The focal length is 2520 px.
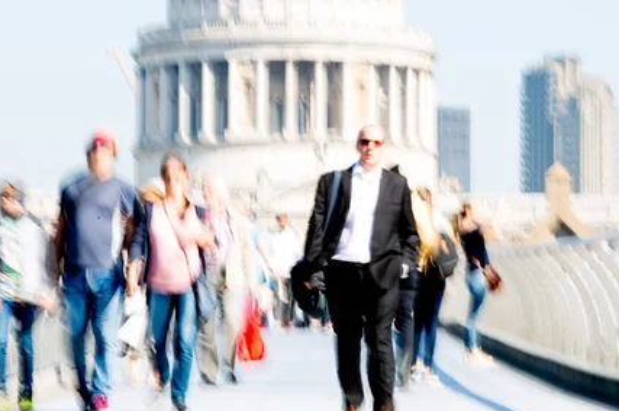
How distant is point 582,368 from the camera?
62.6 ft

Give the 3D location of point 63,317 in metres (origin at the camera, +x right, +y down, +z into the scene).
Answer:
(-2.07, 0.94, 21.19)

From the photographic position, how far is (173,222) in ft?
52.3

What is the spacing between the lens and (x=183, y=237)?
1591cm

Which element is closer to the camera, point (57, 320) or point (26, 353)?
point (26, 353)

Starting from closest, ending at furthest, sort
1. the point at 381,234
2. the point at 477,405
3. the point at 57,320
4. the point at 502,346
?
the point at 381,234, the point at 477,405, the point at 57,320, the point at 502,346

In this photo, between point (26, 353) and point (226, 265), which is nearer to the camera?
point (26, 353)

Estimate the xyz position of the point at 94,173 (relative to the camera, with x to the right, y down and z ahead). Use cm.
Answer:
(-134, -20, 1576)

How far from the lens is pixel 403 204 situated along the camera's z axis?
1455cm

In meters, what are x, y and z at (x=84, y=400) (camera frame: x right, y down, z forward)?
(-1.44, 1.25, 16.18)

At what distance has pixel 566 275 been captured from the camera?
68.5 feet

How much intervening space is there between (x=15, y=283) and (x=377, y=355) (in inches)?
113

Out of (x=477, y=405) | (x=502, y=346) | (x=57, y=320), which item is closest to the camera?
(x=477, y=405)

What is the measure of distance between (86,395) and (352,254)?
104 inches

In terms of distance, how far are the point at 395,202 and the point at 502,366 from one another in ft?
31.9

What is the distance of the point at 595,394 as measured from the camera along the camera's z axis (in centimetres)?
1849

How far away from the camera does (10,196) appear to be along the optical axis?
16.4 metres

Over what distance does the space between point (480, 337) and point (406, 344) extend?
389 inches

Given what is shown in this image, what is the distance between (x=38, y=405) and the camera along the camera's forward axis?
17343mm

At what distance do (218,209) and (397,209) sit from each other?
4702mm

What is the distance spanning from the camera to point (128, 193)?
15.9 metres

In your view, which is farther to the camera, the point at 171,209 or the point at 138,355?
the point at 138,355

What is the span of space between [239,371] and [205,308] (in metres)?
6.57
